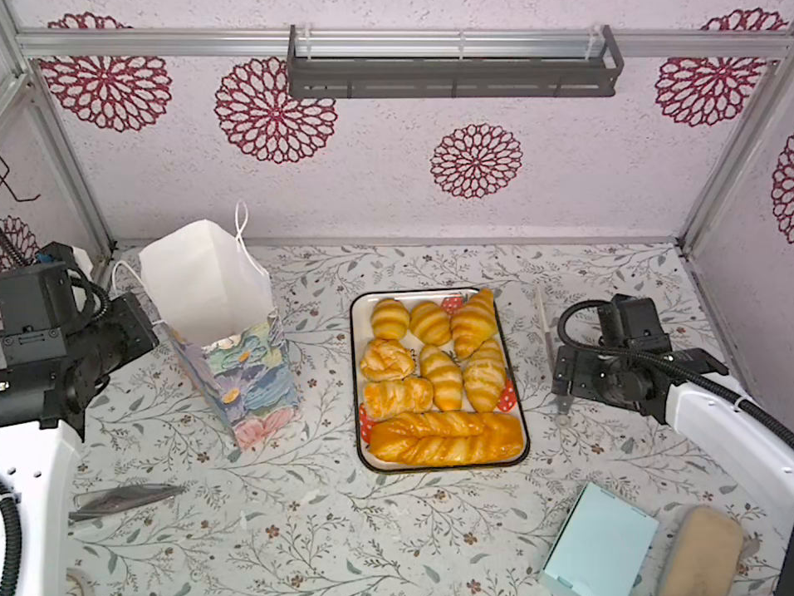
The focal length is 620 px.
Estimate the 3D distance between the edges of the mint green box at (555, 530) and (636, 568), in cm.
11.0
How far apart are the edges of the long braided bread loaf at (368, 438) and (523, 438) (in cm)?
23.4
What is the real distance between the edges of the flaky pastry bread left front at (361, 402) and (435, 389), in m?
0.116
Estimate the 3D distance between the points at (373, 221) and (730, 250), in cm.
69.0
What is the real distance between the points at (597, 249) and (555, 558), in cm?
64.5
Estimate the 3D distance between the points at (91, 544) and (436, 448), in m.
0.506
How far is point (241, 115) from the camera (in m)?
1.066
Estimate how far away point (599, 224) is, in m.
1.279
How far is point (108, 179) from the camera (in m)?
1.160
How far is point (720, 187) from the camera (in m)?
1.156
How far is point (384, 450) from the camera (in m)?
0.924
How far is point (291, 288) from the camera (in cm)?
117.3
